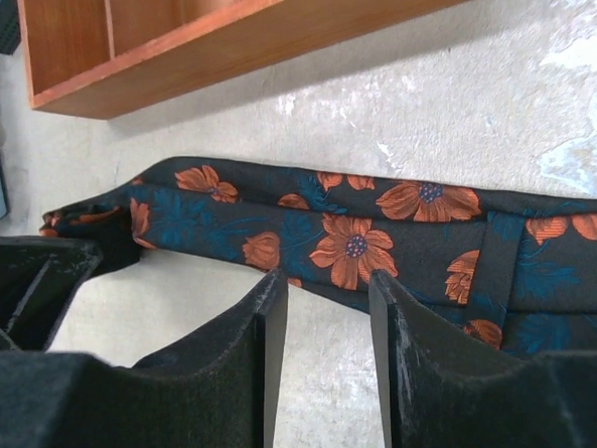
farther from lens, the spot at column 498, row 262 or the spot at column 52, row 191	The spot at column 52, row 191
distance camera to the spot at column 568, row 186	5.8 inches
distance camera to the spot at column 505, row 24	6.2 inches
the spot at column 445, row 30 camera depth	6.7 inches
